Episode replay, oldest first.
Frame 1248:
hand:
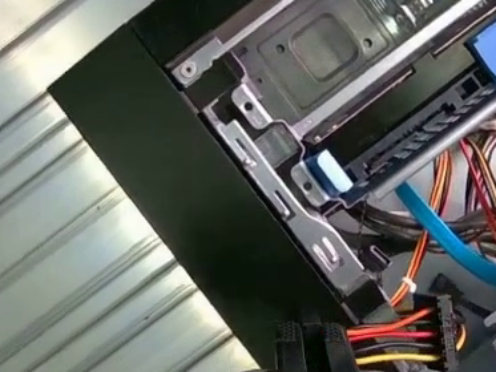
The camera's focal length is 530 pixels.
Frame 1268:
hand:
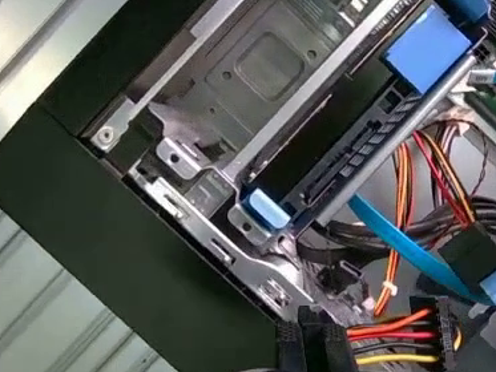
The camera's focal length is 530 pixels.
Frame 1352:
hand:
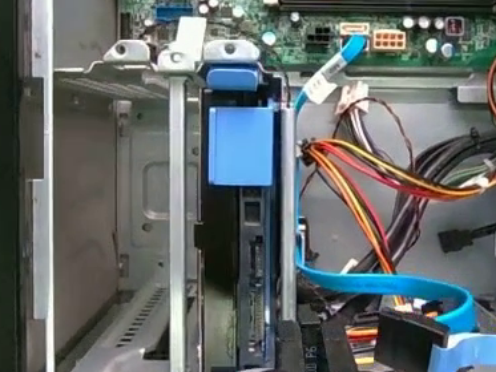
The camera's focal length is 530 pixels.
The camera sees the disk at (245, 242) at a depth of 183 millimeters.
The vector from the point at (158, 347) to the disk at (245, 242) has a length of 81 millimeters.
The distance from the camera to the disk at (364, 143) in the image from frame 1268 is 195 millimeters.
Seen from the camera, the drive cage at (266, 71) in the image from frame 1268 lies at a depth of 338 millimeters.
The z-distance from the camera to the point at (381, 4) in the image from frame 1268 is 186 millimeters.
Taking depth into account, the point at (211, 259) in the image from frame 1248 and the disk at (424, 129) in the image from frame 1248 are 91 millimeters apart.
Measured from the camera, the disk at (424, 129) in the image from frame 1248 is 192 millimeters away.
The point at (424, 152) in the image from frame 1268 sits 288 millimeters from the camera.
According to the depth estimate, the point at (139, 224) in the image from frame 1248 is 359 millimeters from the camera.
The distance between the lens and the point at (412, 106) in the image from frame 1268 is 197 millimeters.
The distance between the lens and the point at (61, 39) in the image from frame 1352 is 239 millimeters.
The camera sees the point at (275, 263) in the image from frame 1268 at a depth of 191 millimeters.
